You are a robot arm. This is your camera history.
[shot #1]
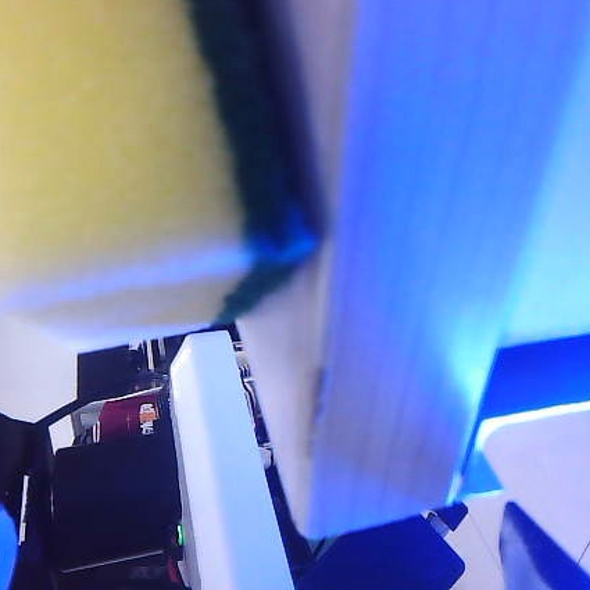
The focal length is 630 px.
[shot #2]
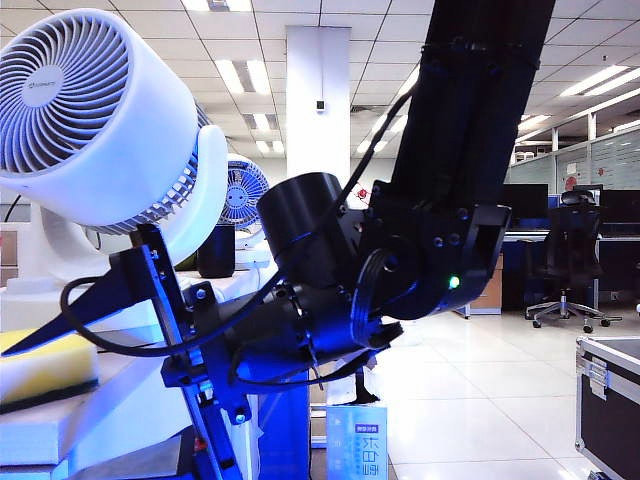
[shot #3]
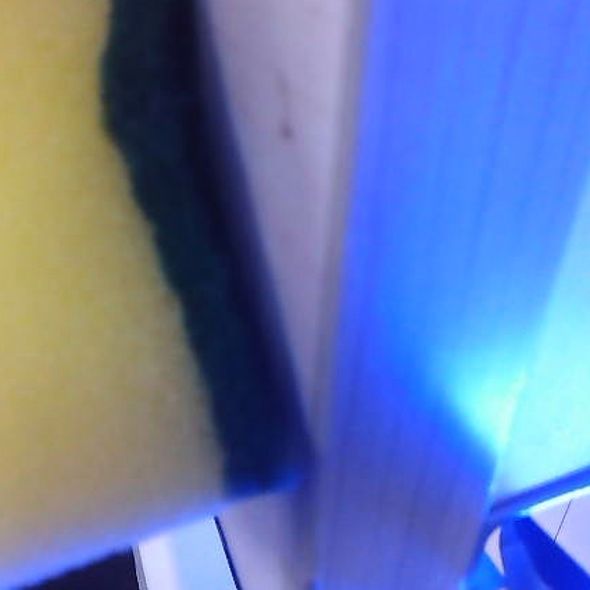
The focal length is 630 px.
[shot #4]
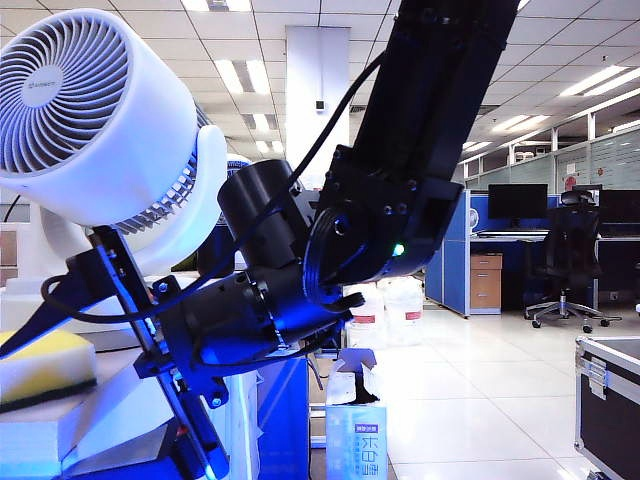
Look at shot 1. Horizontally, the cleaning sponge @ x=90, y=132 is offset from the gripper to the left.
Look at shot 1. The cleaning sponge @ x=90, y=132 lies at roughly six centimetres from the camera.
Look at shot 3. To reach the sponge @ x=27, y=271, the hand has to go left.
